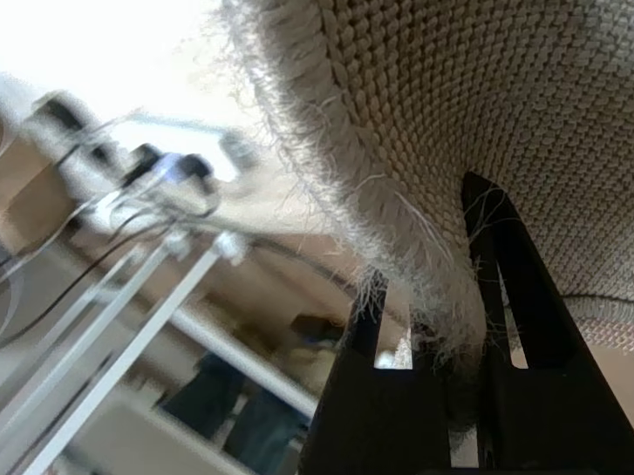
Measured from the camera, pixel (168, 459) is 118 centimetres away.
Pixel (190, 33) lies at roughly 55 centimetres from the camera.
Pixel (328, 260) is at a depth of 88 centimetres.
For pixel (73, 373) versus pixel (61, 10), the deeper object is pixel (73, 373).
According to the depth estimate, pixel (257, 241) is 98 centimetres from the camera.
